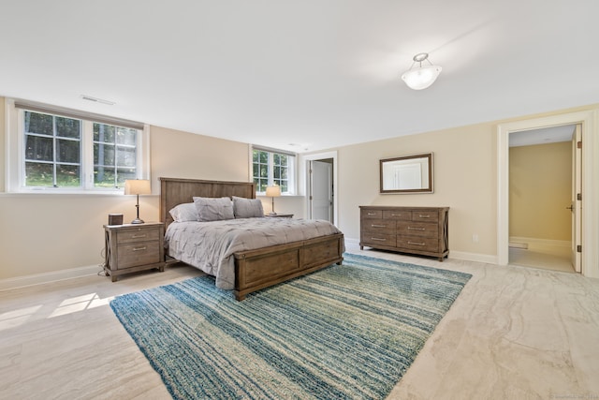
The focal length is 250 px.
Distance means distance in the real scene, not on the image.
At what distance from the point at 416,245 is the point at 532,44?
2.96m

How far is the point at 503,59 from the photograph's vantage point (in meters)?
2.15

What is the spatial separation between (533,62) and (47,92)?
4840mm

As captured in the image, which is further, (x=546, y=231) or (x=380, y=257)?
(x=546, y=231)

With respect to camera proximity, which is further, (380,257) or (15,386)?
(380,257)

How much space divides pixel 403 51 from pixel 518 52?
0.95 m

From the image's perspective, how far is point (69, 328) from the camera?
77.8 inches

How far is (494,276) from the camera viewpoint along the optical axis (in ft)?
10.5

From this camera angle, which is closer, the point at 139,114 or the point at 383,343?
the point at 383,343

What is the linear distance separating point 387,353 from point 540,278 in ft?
9.29

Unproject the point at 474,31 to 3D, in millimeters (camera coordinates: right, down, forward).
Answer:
(1243, -1193, 1781)

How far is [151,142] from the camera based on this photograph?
394cm

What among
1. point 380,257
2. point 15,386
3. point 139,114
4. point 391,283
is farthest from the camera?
point 380,257

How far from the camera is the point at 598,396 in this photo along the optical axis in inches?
49.9

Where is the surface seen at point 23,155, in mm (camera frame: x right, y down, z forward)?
(-3294, -526, 3006)

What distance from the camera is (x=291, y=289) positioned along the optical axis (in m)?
2.74

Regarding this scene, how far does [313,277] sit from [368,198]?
2.67 meters

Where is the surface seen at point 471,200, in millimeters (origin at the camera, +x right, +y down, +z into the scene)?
(2763, 0, 4047)

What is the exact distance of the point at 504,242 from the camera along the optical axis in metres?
3.73

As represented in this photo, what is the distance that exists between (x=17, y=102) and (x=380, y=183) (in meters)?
5.39

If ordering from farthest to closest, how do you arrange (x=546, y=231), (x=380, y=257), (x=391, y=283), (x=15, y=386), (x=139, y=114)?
1. (x=546, y=231)
2. (x=380, y=257)
3. (x=139, y=114)
4. (x=391, y=283)
5. (x=15, y=386)

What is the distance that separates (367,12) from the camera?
5.29ft

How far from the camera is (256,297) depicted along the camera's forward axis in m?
2.53
